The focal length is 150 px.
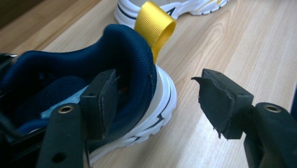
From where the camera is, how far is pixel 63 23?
232 mm

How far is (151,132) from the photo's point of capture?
6.12 inches

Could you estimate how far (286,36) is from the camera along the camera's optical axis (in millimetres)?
225

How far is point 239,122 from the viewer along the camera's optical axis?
0.252ft

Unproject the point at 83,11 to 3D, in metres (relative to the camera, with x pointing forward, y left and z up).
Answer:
(0.245, 0.106, 0.118)

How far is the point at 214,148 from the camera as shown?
0.156 meters

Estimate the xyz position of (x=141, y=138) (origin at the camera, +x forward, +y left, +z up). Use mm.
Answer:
(154, 7, -56)

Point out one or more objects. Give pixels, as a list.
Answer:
- navy collar [130,52]

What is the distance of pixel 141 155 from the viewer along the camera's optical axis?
6.00 inches

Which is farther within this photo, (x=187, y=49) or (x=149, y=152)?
(x=187, y=49)

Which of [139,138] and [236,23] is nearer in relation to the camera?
[139,138]

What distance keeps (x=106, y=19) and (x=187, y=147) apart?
215mm

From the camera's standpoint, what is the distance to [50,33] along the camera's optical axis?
0.223m

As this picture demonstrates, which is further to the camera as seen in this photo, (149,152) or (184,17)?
(184,17)

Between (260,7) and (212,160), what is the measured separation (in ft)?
0.858

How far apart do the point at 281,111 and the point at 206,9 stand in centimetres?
21.6

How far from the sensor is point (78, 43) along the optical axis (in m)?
0.217

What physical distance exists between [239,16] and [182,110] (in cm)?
18.9
